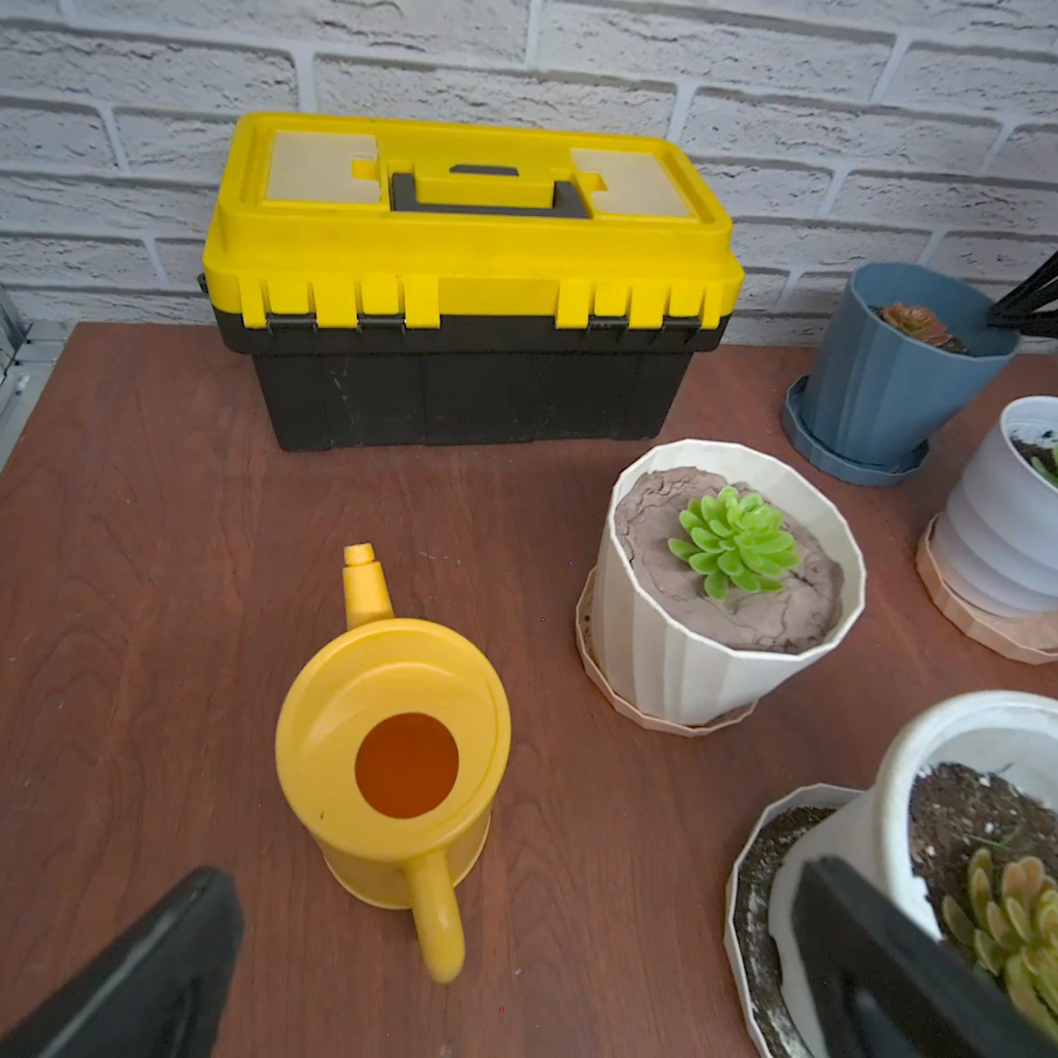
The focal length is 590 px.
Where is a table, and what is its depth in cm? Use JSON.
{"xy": [102, 551], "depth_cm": 41.2}
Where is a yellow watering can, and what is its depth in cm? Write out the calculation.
Pixel: (347, 696)
Endpoints: (276, 736), (499, 785)
Apparent span = sqrt((499 - 276)^2 + (785 - 736)^2) = 228 px
True span ≈ 8.9 cm
Distance from the camera = focal length * true span / apparent span = 590 * 8.9 / 228 = 23.0 cm
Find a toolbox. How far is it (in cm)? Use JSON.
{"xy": [466, 365], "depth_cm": 43.9}
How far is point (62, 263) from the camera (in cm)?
53.3
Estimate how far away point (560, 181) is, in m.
0.430
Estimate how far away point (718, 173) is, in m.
0.552
